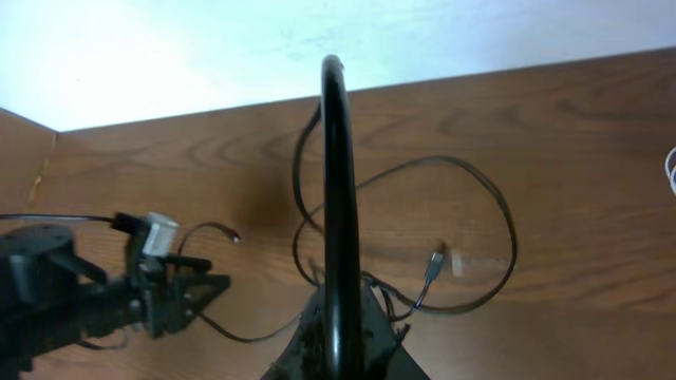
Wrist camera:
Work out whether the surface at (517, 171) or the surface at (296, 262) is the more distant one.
The surface at (296, 262).
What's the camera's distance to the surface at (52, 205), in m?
0.874 meters.
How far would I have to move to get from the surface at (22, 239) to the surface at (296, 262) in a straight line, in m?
0.353 meters.
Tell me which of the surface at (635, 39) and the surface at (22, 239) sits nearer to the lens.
The surface at (22, 239).
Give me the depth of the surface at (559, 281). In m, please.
0.434 meters.
